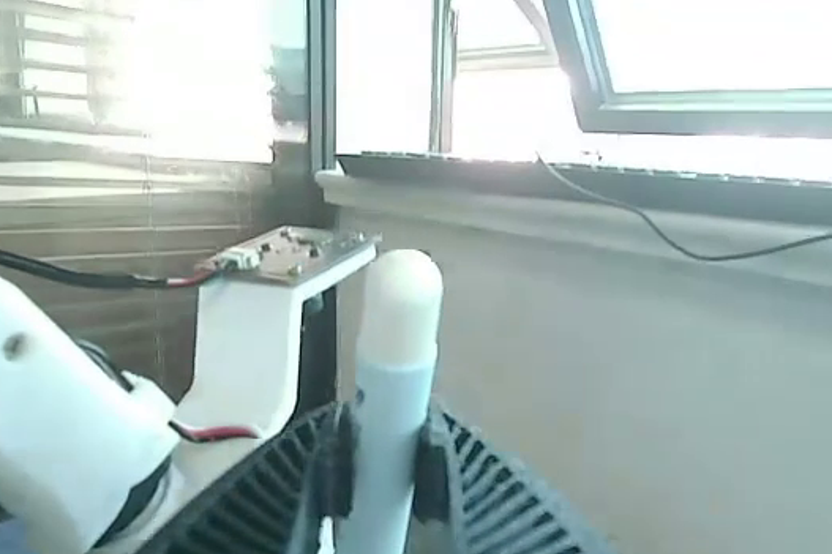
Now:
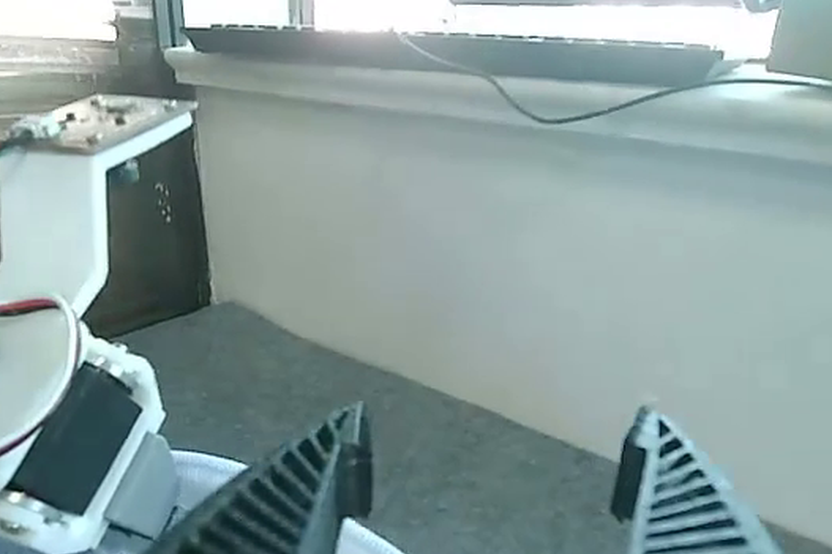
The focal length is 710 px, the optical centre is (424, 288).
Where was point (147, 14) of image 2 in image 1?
[300, 139]
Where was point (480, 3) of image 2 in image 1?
[609, 132]
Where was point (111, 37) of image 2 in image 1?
[268, 159]
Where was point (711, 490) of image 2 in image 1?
on the gripper
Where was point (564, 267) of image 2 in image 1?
[711, 407]
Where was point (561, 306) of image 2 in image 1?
[706, 449]
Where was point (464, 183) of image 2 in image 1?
[603, 312]
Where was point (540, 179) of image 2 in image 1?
[687, 313]
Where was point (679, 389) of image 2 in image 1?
out of view
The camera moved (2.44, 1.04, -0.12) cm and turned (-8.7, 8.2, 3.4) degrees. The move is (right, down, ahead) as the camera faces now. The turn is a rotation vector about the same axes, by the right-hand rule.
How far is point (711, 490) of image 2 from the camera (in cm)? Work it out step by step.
Match in image 1: it moves with the camera, so can't triangulate
Estimated depth ~ 9.8 cm
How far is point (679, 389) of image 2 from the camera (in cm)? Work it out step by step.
Match in image 1: out of view, so can't triangulate
Estimated depth ~ 49.6 cm
